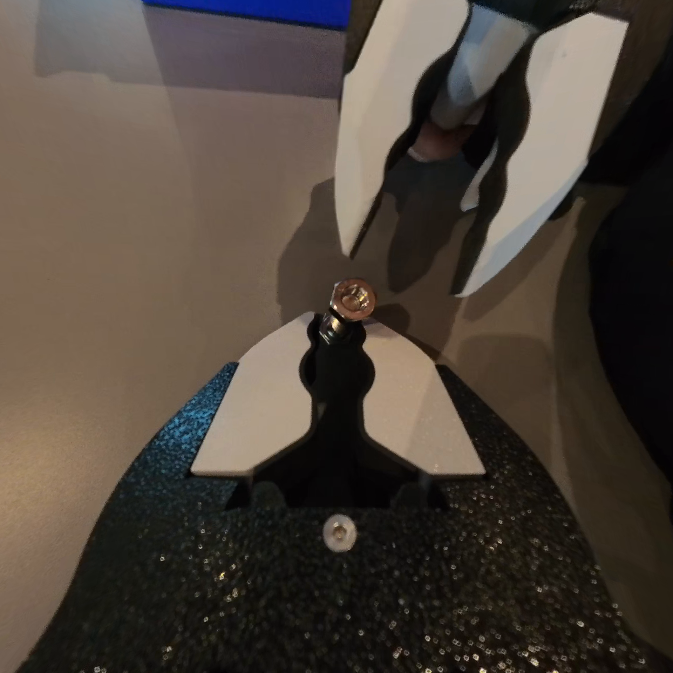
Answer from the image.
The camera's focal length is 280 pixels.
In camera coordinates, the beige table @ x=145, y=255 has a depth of 142 millimeters.
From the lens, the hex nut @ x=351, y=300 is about 108 millimeters away.
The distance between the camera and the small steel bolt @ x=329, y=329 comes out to 136 millimeters.
